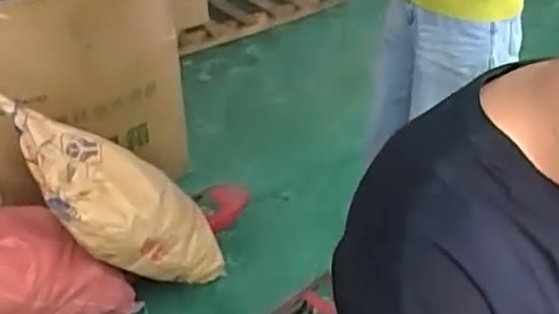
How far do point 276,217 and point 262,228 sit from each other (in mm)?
66

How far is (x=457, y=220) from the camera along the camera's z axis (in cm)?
56.8

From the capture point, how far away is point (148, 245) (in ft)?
5.28

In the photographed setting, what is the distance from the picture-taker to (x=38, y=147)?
60.19 inches

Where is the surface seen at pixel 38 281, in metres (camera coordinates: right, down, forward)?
(-0.503, 0.259, 1.437)

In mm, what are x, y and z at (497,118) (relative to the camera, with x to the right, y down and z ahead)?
(211, -37, 618)

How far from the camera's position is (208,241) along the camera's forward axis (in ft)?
5.97

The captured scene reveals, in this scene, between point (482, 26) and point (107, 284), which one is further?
point (107, 284)

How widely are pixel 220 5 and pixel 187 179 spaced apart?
1011mm

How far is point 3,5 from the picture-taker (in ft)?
5.01

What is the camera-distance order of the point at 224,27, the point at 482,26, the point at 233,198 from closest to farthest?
the point at 482,26 < the point at 233,198 < the point at 224,27

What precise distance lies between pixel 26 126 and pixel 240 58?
128.7 cm

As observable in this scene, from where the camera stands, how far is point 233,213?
6.713 feet

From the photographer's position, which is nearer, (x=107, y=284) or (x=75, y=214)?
(x=75, y=214)

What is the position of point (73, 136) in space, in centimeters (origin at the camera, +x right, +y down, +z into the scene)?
(-49.2, -5.1, 161.0)

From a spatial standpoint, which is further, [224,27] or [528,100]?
[224,27]

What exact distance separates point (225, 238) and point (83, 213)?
0.67m

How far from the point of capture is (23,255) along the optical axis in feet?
4.94

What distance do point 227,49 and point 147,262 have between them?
1303 mm

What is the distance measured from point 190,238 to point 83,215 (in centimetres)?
33.1

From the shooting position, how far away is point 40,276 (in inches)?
57.43

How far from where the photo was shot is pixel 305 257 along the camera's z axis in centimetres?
203.2

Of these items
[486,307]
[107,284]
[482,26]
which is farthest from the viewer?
[107,284]
